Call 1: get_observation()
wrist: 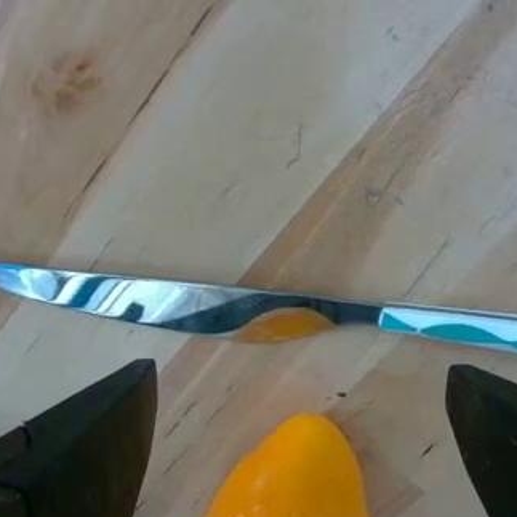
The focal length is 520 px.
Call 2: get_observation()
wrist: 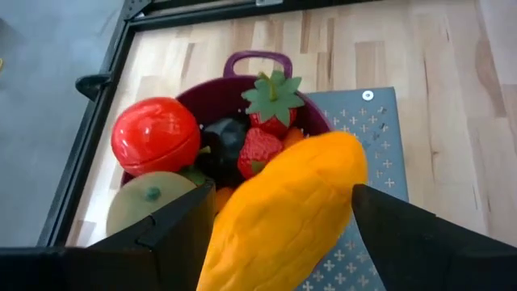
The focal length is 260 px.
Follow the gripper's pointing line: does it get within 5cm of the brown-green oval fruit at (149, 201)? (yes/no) No.
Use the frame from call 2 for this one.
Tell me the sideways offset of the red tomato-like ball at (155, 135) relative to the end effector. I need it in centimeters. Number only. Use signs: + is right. -7
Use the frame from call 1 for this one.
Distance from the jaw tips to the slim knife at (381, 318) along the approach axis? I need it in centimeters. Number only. 4
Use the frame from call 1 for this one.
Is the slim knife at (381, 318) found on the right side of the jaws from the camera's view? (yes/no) Yes.
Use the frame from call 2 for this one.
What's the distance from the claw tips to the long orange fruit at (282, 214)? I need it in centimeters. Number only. 1
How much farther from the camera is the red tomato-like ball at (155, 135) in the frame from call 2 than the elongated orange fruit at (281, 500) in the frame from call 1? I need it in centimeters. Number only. 3
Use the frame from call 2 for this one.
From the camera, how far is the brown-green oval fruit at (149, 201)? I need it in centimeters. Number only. 13
